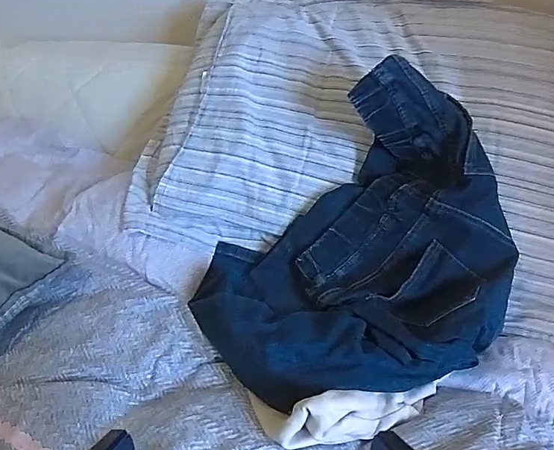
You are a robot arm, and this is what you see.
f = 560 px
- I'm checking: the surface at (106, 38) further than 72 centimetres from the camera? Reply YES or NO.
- YES
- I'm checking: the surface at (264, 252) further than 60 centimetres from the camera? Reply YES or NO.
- YES
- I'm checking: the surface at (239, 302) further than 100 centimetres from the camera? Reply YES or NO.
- NO
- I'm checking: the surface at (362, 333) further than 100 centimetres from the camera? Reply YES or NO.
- NO
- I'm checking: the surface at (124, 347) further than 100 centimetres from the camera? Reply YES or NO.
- NO
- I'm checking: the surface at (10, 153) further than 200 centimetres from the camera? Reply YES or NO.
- NO
